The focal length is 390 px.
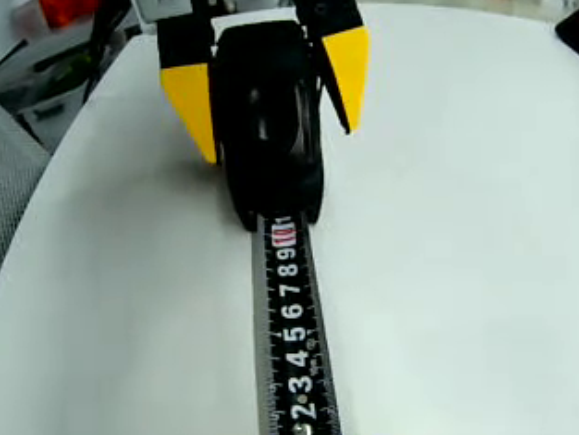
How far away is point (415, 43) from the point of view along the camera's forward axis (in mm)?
347

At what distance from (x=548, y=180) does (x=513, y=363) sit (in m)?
0.129

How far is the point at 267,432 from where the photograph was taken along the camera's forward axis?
12.4 centimetres

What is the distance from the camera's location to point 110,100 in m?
0.329

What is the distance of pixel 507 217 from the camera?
18.3cm

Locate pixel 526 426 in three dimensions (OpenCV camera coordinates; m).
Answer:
(0.089, 0.077, 0.112)

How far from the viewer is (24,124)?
1275mm

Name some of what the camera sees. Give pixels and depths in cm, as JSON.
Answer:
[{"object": "blade", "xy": [289, 339], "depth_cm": 14.0}]

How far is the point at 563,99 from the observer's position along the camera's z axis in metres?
0.273

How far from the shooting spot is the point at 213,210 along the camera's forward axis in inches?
8.12

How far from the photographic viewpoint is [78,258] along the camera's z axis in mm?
192

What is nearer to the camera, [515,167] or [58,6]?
[515,167]

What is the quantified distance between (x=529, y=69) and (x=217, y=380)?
377 millimetres

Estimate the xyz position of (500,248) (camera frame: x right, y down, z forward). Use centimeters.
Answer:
(10.2, 1.4, 17.0)

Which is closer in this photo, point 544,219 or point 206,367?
point 206,367

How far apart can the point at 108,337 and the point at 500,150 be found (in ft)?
0.802

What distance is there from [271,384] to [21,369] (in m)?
0.125

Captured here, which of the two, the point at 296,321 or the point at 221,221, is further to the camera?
the point at 221,221
